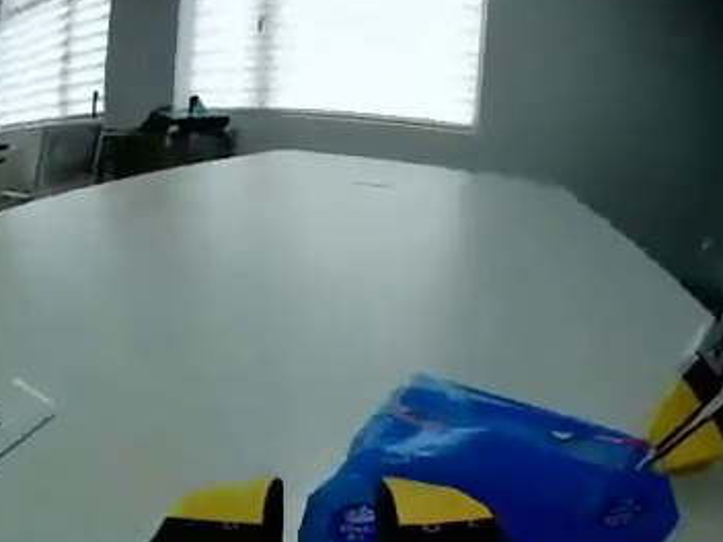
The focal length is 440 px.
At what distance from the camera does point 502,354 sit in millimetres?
330

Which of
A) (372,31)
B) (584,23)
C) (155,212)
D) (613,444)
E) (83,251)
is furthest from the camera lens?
(372,31)

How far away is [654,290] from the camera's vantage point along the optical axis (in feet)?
1.710

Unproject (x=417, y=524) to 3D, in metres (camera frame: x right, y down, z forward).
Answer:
(0.013, 0.054, 0.081)

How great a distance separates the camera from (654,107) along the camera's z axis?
1.642m

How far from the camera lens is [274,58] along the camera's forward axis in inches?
86.90

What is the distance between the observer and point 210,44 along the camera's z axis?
2292mm

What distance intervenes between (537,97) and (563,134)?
0.215 meters

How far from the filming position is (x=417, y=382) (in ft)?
0.583

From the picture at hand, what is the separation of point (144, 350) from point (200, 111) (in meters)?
2.109

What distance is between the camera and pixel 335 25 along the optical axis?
6.735 ft

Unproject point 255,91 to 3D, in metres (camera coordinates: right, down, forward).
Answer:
(-0.596, -1.034, 2.294)

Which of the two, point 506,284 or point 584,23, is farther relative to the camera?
point 584,23

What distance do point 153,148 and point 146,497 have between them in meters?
2.307

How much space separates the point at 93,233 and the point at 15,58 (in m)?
4.114

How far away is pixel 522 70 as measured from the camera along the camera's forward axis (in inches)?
71.42

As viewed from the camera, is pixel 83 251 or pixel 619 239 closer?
pixel 83 251

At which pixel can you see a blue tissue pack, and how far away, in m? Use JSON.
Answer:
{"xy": [512, 481], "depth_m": 0.123}
